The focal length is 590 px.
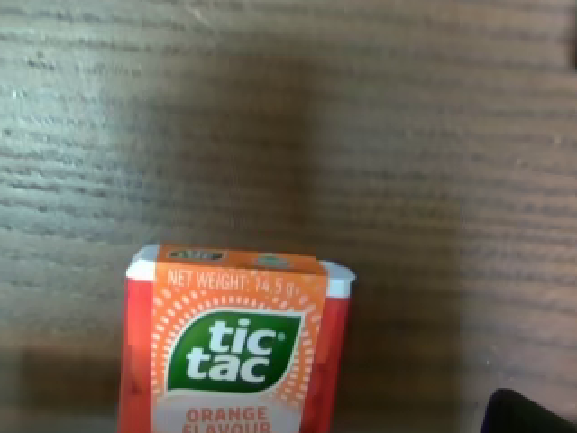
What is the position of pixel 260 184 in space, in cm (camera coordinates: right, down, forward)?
(-0.6, -0.6, 11.0)

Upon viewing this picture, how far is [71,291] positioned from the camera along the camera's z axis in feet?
0.350

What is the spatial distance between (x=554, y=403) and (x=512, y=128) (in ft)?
0.187

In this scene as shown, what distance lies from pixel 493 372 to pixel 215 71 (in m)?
0.082

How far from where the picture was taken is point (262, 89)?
0.354 feet

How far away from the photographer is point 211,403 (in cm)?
8.9

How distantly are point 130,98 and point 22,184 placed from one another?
2.6 centimetres

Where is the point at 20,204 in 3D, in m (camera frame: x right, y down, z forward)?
(-0.049, -0.002, 0.103)

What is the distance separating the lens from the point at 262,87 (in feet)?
0.354

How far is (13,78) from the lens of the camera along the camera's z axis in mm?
100

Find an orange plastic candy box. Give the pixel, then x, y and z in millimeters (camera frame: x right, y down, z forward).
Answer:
[233, 359], at (-8, 22, 88)

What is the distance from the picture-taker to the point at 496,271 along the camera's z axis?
0.121 m

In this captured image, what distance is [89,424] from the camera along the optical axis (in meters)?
0.110

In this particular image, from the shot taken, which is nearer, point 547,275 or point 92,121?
point 92,121

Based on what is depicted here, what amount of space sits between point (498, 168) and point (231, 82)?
0.178ft

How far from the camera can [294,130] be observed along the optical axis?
0.361 feet
